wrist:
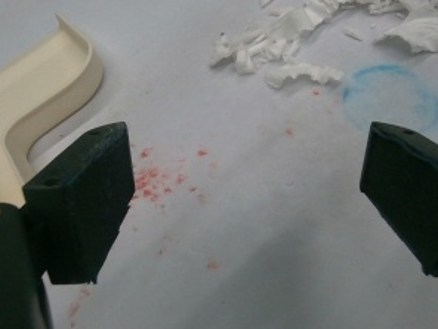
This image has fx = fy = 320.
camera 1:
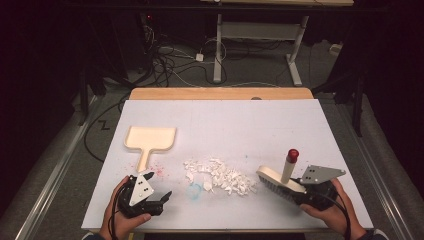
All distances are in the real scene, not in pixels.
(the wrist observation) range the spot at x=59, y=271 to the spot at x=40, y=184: 2 cm
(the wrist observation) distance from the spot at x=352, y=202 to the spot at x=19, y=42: 29 cm
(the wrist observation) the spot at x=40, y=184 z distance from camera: 7 cm
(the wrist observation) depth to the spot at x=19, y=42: 27 cm
